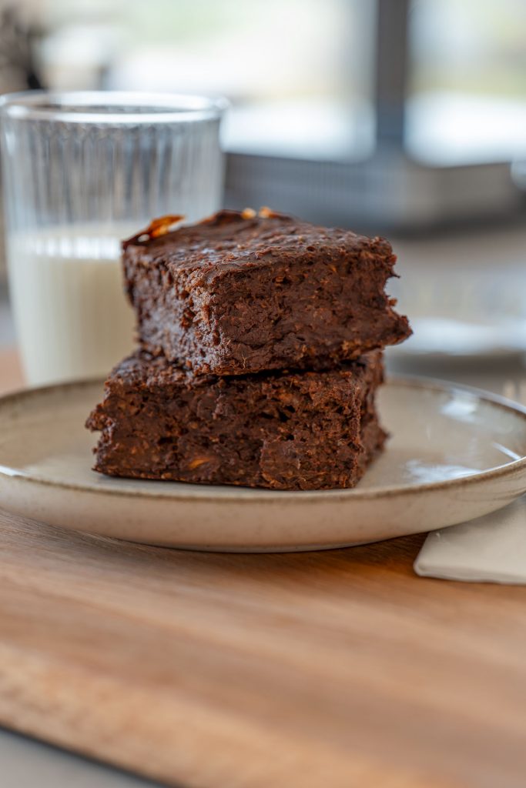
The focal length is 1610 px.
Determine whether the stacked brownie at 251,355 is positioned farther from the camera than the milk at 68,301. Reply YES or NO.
NO
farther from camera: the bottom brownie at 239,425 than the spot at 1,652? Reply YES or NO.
YES
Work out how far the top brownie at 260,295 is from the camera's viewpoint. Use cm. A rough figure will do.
40 cm
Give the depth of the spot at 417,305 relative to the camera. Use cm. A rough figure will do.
63 cm
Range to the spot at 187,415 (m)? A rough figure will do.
0.40 m
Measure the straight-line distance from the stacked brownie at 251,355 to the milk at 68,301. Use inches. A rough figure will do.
6 in
